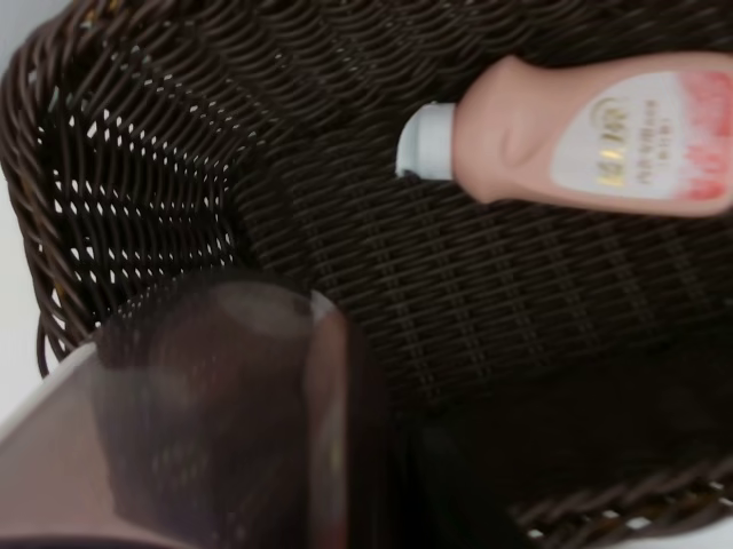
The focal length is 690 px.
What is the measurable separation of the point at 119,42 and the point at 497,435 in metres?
0.200

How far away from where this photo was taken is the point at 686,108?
0.780ft

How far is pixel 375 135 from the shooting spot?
0.320 meters

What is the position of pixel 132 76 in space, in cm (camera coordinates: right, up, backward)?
(-9.0, 7.7, -27.3)

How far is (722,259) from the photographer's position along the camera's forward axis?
285 millimetres

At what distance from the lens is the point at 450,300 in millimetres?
314

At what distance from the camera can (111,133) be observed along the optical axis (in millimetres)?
281

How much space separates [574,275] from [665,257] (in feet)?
0.120

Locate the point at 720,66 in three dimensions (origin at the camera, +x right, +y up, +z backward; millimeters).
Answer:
(121, 69, -237)

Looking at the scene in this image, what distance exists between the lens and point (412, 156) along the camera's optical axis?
11.29 inches

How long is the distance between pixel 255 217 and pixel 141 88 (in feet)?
0.272

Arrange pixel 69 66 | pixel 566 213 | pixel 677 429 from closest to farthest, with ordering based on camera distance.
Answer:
1. pixel 677 429
2. pixel 69 66
3. pixel 566 213

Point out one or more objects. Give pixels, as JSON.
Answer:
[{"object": "cup", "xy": [217, 413]}]

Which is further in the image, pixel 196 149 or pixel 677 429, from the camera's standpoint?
pixel 196 149

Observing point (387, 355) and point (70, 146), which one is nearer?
point (70, 146)

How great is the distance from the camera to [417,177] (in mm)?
317

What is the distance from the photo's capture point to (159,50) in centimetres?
27.1

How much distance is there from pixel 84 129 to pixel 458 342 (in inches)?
7.02
